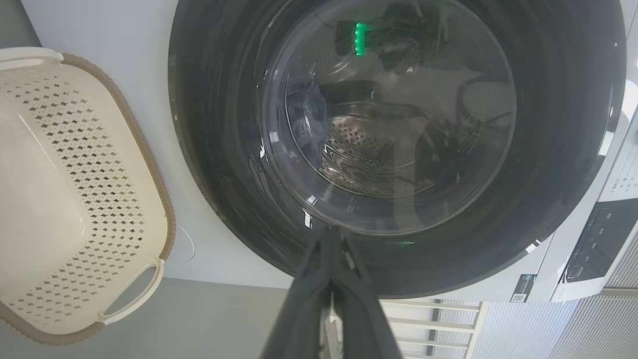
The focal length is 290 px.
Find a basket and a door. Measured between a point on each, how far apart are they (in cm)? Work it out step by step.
Basket: pixel (55, 190), depth ≈ 38.7 cm
Door: pixel (554, 155), depth ≈ 27.6 cm
Offset across the image ≈ 61.4 cm
Depth offset = 38.7 - 27.6 = 11.1 cm
Total distance = sqrt(offset across the image^2 + depth offset^2) = sqrt(61.4^2 + 11.1^2) = 62.4 cm
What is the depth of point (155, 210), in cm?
41.8
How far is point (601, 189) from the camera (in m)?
0.320
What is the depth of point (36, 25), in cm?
33.7
